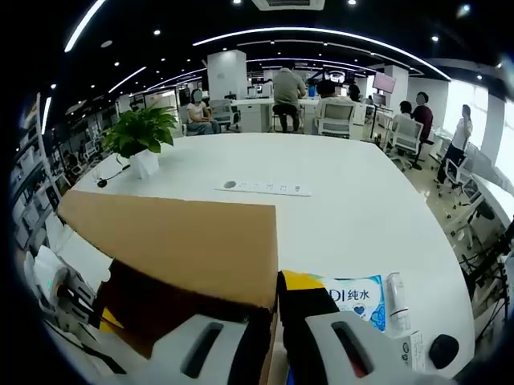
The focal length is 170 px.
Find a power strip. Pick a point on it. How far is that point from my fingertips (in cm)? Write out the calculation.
Where the fingertips would meet: pixel (282, 264), depth ~ 12.8 cm
Power strip: pixel (277, 188), depth ~ 49.1 cm
Forward = object depth - fingertip depth = 49.1 - 12.8 = 36.3 cm
Right of the fingertips ~ 1.5 cm
Down from the fingertips ~ -7.4 cm
Total distance = sqrt(forward**2 + right**2 + down**2) = sqrt(36.3**2 + 1.5**2 + (-7.4)**2) = 37.1 cm
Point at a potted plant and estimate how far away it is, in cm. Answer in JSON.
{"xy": [136, 136], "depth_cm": 47.3}
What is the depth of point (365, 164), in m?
0.62
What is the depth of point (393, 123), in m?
1.97
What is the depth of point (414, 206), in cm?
39.7
